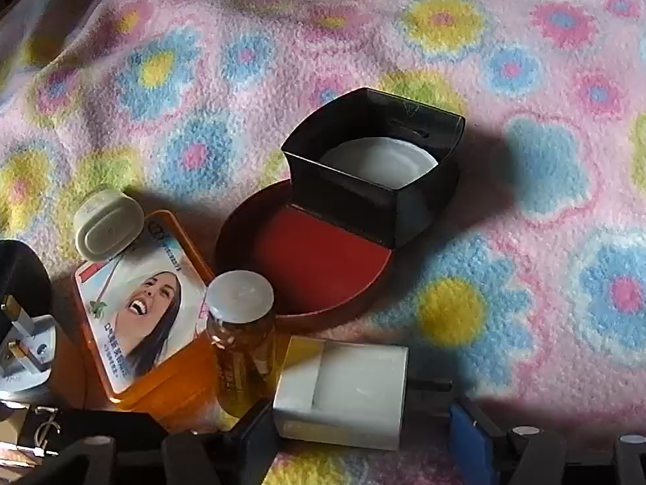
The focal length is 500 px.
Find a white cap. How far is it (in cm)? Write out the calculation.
Position in the image: (237, 297)
Endpoints: (205, 297), (273, 297)
Span in pixels = 273 − 205 = 68 px
Physical span ≈ 2.0 cm
Depth = focal length × physical span ÷ span in pixels = 500 × 2.0 ÷ 68 = 14.7 cm
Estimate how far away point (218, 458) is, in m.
0.096
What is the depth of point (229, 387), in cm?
15.0
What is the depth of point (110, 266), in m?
0.187
